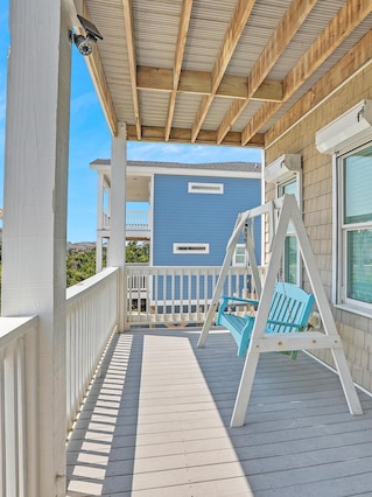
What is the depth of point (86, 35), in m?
1.898
